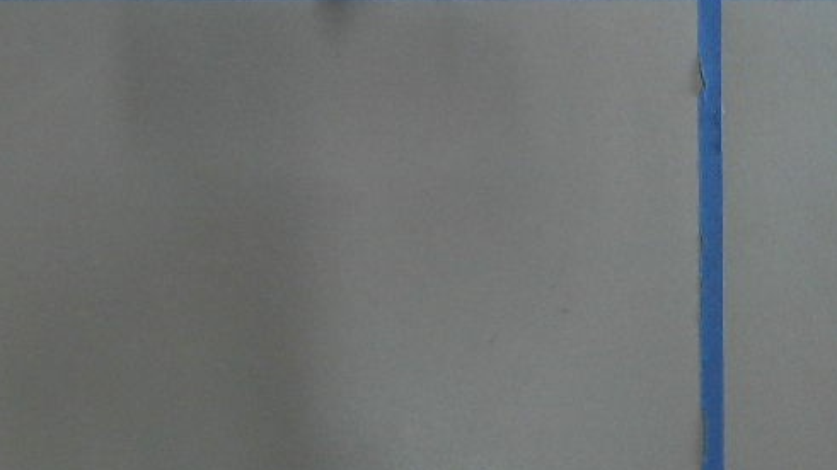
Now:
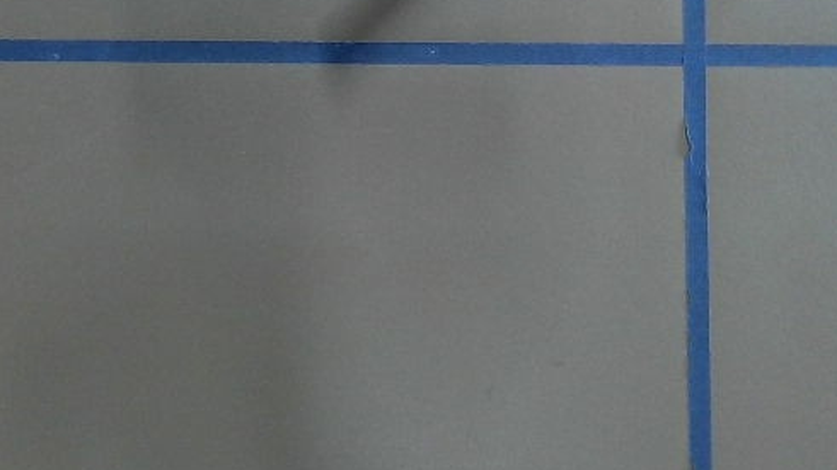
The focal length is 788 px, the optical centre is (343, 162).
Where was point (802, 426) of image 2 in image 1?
[817, 374]
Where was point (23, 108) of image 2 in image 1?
[1, 48]
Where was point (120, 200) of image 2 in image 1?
[105, 144]
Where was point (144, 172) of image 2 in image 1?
[130, 115]
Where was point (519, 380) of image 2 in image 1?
[524, 328]
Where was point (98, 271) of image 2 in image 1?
[83, 219]
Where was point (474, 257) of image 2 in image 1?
[477, 202]
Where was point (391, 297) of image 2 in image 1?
[390, 243]
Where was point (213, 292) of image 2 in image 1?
[205, 239]
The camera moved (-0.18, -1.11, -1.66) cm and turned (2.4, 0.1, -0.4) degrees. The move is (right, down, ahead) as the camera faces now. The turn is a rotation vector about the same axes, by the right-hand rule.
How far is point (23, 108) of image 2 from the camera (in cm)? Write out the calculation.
Match in image 1: (1, 48)
Lens distortion: small
With the camera's turn undone = (1, 48) rotated by (-2.4, -0.1, 0.4) degrees = (2, 79)
Shift in y = 79 - 108 = -29 px
Pixels from centre = 79 - 162 = -83 px
Depth = (focal length × move down - pixels from centre × move ahead) / shift = (788 × (-1.11) - (-83) × (-1.66)) / (-29) = (-874.68 - 137.78) / (-29) = -1012.46 / (-29) = 34.9 cm
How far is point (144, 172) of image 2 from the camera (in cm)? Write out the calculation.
Match in image 1: (130, 115)
Lens distortion: small
With the camera's turn undone = (130, 115) rotated by (-2.4, -0.1, 0.4) degrees = (129, 147)
Shift in y = 147 - 172 = -25 px
Pixels from centre = 147 - 162 = -15 px
Depth = (focal length × move down - pixels from centre × move ahead) / shift = (788 × (-1.11) - (-15) × (-1.66)) / (-25) = (-874.68 - 24.9) / (-25) = -899.58 / (-25) = 36.0 cm
